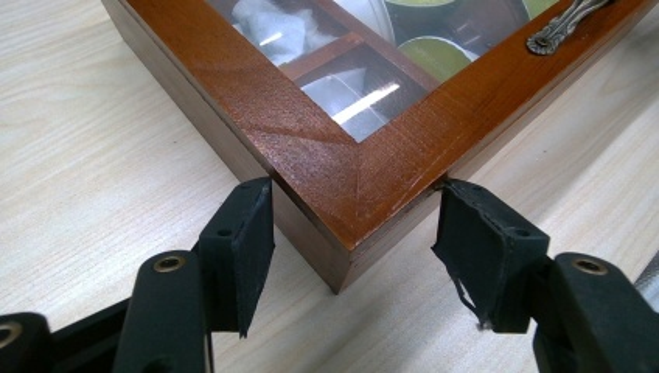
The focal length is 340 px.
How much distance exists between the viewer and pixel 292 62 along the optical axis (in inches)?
4.57

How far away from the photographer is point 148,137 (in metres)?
0.166

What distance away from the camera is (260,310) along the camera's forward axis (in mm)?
131

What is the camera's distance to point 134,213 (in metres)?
0.147

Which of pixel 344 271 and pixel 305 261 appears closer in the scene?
pixel 344 271

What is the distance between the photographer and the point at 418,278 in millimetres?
139

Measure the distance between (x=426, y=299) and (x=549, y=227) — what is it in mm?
69

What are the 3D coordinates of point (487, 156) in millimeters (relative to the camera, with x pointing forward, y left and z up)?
(142, -67, 13)

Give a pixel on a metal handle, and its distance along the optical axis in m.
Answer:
(564, 20), 0.115 m

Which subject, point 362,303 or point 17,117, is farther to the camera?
point 17,117

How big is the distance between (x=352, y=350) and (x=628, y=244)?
5.26 inches

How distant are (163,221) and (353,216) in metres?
0.102

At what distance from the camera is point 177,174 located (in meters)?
0.157

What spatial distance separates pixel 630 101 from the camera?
19.3 centimetres

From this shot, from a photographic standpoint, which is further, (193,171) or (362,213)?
(193,171)

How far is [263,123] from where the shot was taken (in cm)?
9.1

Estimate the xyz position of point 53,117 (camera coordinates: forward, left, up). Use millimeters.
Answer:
(170, 140, 35)

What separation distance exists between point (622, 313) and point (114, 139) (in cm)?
19.4
